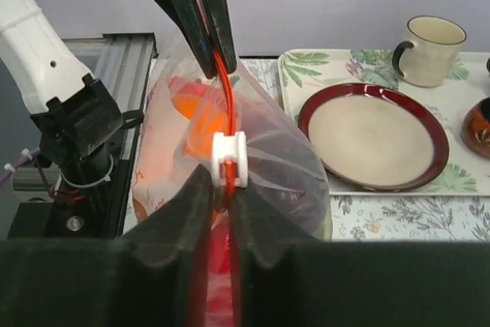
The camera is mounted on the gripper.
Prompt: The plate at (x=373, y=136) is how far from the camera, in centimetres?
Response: 57.3

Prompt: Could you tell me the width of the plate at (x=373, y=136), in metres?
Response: 0.201

